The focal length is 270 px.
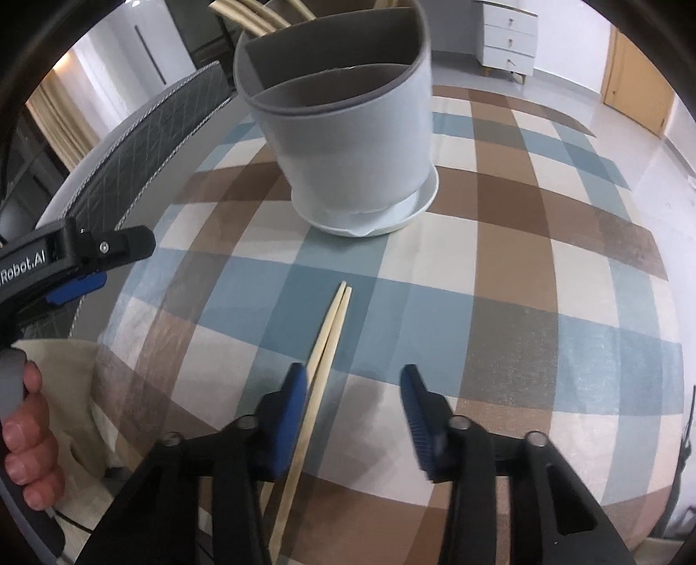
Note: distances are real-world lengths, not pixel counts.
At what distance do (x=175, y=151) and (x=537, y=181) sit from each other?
3.021ft

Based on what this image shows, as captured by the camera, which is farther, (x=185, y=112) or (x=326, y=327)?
(x=185, y=112)

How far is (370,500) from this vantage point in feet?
0.374

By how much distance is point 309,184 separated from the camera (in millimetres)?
145

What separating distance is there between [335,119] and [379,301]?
10.7 cm

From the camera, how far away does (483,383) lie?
0.132m

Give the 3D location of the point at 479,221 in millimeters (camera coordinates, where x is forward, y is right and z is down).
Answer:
(178, 92, -60)

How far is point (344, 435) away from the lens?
0.133 meters

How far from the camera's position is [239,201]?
0.774ft

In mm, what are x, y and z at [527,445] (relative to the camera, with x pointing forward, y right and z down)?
(63, 54, 46)

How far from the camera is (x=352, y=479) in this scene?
0.397 ft

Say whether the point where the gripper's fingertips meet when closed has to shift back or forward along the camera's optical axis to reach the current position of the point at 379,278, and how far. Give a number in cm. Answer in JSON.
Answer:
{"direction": "forward", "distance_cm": 4.2}

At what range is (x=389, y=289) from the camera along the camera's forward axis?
16.6 cm

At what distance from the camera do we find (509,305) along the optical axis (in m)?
0.148

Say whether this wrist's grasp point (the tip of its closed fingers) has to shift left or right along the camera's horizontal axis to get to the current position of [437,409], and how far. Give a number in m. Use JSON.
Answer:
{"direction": "right", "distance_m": 0.028}

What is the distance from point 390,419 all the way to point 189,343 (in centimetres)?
15.4

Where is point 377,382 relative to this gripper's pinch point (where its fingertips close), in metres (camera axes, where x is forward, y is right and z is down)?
(0.014, 0.011, 0.008)

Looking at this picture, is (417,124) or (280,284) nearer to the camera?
(417,124)

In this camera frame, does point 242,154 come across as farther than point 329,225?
Yes

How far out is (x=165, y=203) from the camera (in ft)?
2.024

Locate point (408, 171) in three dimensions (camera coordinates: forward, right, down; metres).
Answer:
(0.143, 0.032, -0.077)

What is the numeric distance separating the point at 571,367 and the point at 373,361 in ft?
0.418

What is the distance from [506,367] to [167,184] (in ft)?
2.929

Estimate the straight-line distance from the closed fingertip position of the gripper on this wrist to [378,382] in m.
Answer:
0.020

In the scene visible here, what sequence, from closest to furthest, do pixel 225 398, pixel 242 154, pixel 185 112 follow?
pixel 225 398 < pixel 242 154 < pixel 185 112

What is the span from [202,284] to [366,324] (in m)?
0.143

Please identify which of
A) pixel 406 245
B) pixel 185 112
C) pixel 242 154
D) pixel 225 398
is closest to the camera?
pixel 225 398
